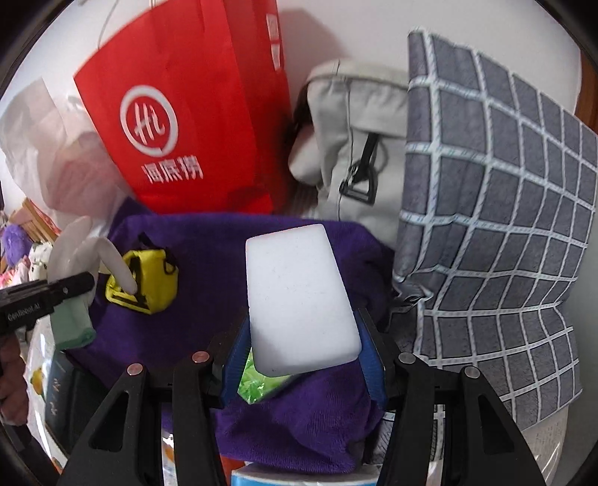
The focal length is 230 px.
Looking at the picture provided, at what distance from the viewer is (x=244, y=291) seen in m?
0.217

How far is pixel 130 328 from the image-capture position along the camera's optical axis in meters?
0.196

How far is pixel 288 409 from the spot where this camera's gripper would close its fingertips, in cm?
7.2

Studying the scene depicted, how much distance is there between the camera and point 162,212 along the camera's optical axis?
0.281 metres

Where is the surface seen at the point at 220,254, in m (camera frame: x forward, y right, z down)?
(0.246, -0.093, 0.000)

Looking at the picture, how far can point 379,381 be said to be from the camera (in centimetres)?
6.9

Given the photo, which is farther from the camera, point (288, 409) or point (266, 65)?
point (266, 65)

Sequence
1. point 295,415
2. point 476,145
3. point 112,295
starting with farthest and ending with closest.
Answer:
point 112,295 > point 295,415 > point 476,145

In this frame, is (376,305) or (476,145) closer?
(476,145)

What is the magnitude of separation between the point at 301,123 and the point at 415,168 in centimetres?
16.6

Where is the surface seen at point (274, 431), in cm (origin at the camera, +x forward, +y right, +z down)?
(11.8, -2.0, 11.8)

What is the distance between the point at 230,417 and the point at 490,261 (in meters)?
0.230

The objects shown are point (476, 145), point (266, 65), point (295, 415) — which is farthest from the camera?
point (266, 65)

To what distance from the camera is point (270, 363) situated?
0.314 ft

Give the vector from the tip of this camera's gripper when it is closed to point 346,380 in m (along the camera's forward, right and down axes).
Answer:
(0.003, 0.027, 0.046)

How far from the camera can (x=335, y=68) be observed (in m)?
0.137

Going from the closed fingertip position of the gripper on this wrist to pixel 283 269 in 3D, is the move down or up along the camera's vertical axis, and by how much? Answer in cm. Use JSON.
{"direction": "up", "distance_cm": 2.8}

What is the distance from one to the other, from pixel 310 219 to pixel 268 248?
3.86 inches

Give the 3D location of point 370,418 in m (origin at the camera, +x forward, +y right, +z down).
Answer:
(0.115, 0.043, 0.105)

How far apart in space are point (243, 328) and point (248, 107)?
0.545 ft

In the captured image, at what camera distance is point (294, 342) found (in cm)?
10.0

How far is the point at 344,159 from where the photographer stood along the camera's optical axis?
192 mm

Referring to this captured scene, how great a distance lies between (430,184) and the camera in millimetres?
113

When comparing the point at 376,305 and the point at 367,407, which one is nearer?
the point at 367,407

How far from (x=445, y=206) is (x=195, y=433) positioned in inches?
6.13

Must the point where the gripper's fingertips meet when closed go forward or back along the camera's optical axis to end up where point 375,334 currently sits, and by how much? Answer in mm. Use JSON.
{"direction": "back", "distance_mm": 39}

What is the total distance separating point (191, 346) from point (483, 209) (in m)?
0.261
